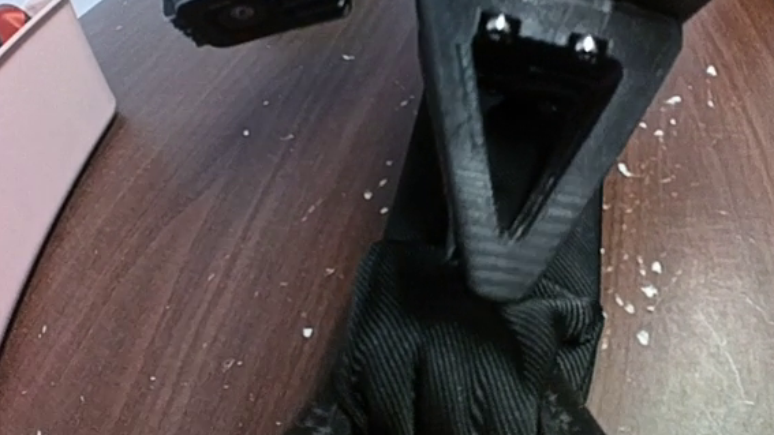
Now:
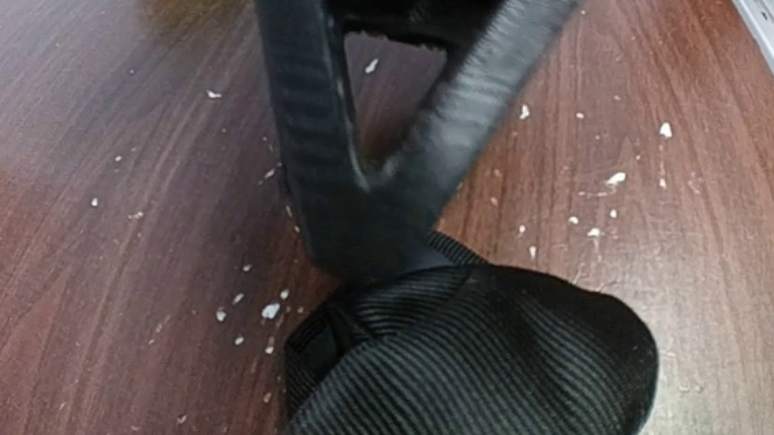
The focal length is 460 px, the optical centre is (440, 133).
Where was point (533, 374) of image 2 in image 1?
on the gripper
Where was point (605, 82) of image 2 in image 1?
hidden
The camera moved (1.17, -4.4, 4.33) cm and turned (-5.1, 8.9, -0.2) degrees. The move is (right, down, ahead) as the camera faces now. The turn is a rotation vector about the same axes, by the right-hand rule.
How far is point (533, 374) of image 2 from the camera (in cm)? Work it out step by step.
In image 1: it moves with the camera, so can't triangulate
Estimated depth ≈ 5.7 cm
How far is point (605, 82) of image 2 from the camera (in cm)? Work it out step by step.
In image 1: hidden, so can't triangulate
Estimated depth ≈ 17.3 cm
